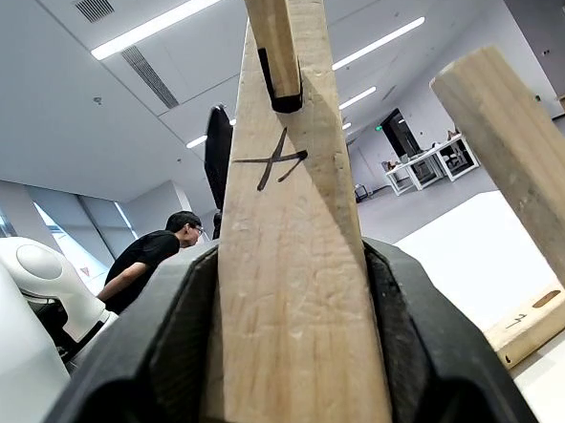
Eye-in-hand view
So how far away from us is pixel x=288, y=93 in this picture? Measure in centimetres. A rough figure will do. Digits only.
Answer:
11
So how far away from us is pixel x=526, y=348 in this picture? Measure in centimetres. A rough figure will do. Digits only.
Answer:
25
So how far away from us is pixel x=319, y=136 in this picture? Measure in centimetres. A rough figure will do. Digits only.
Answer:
10
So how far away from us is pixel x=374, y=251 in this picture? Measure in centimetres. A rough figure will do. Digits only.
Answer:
8
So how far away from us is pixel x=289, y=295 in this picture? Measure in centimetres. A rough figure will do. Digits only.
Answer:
8
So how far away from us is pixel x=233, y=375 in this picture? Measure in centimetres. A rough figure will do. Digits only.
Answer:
7
